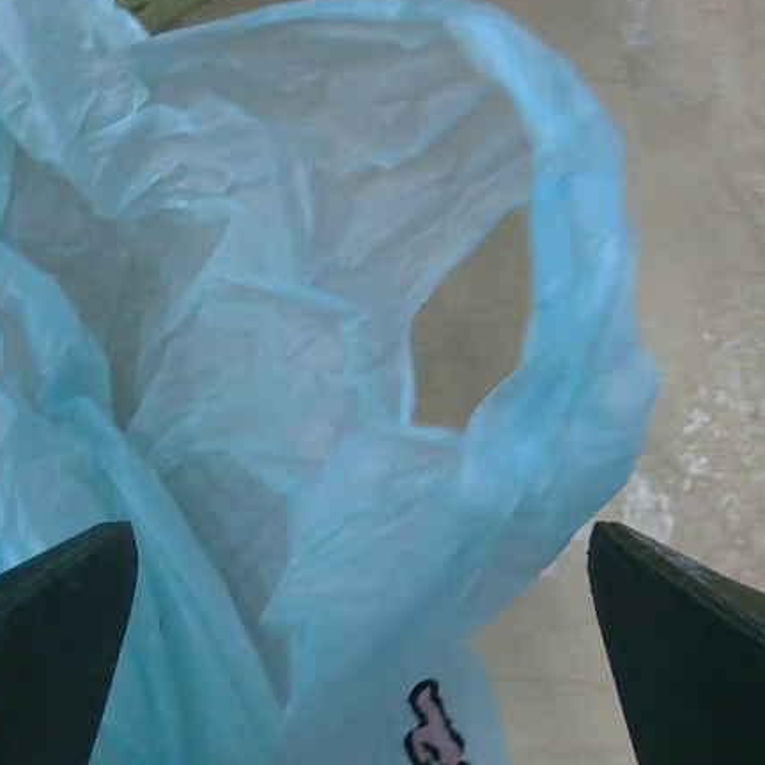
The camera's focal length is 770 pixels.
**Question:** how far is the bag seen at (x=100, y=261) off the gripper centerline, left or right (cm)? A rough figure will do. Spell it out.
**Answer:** Seven centimetres to the left.

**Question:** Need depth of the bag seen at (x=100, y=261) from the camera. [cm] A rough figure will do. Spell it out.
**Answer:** Twenty-one centimetres.

